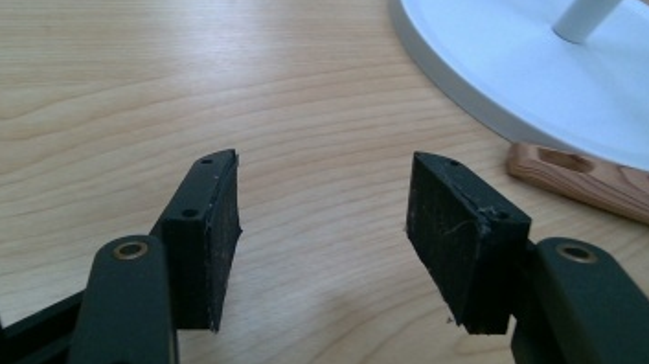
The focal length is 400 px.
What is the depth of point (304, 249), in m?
0.131
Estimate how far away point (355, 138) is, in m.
0.165
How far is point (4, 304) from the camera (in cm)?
10.6
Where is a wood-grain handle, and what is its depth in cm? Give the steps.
Pixel: (633, 192)
Edge pixels: (587, 203), (602, 160)
Apparent span = sqrt((602 - 587)^2 + (203 - 160)^2) = 46 px
Real span: about 1.9 cm
Depth = focal length * real span / apparent span = 400 * 1.9 / 46 = 16.5 cm
